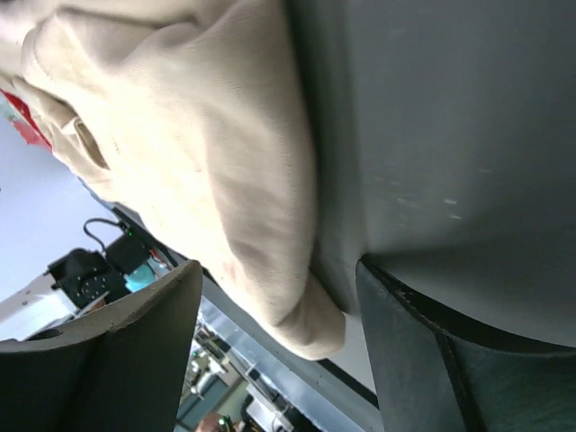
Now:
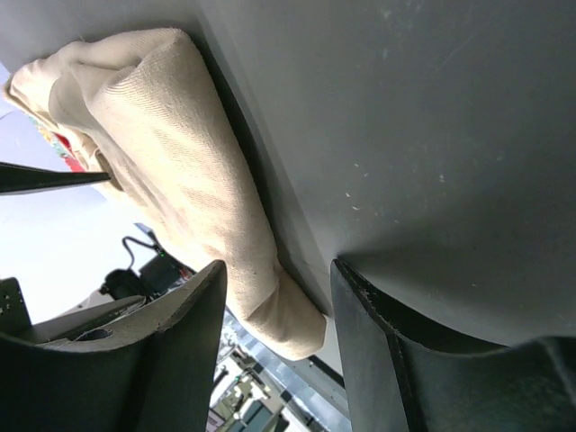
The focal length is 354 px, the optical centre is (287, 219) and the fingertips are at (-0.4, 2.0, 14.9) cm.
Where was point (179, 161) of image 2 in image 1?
[228, 147]
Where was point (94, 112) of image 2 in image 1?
[116, 76]
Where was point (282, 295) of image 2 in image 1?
[307, 296]
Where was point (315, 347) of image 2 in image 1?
[336, 347]
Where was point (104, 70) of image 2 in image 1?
[127, 25]
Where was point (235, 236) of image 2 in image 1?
[285, 236]
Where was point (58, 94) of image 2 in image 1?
[37, 47]
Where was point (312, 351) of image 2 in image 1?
[333, 351]
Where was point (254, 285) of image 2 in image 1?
[293, 289]
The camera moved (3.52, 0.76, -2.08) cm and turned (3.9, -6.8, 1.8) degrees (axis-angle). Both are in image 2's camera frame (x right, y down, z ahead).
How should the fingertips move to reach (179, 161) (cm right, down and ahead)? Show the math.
In image 1: (228, 147)
Lens distortion: small
With the camera's turn undone = (228, 147) rotated by (-3.9, 6.8, -1.8) degrees = (269, 174)
Disparity in x = 269 - 179 = 90 px
Pixels from centre = 269 - 287 = -18 px
Depth = (focal length * move right - pixels from centre * move ahead) / disparity = (354 * 3.52 - (-18) * (-2.08)) / 90 = (1246.08 - 37.44) / 90 = 1208.64 / 90 = 13.4 cm
Right of the camera = (x - centre x) * depth / focal length = (179 - 287) * 13.4 / 354 = -4.1 cm
Down from the camera = (y - centre y) * depth / focal length = (161 - 219) * 13.4 / 354 = -2.2 cm
Offset = (right, down, depth) - fingertips = (-4.1, -2.2, 13.4) - (-0.4, 2.0, 14.9) = (-3.7, -4.2, -1.5) cm
Between the fingers? no
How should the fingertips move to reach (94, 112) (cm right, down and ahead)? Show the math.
In image 1: (116, 76)
Lens distortion: small
With the camera's turn undone = (116, 76) rotated by (-3.9, 6.8, -1.8) degrees = (165, 114)
Disparity in x = 165 - 94 = 71 px
Pixels from centre = 165 - 287 = -122 px
Depth = (focal length * move right - pixels from centre * move ahead) / disparity = (354 * 3.52 - (-122) * (-2.08)) / 71 = (1246.08 - 253.76) / 71 = 992.32 / 71 = 14.0 cm
Right of the camera = (x - centre x) * depth / focal length = (94 - 287) * 14.0 / 354 = -7.6 cm
Down from the camera = (y - centre y) * depth / focal length = (112 - 219) * 14.0 / 354 = -4.2 cm
Offset = (right, down, depth) - fingertips = (-7.6, -4.2, 14.0) - (-0.4, 2.0, 14.9) = (-7.2, -6.2, -0.9) cm
Between the fingers? no
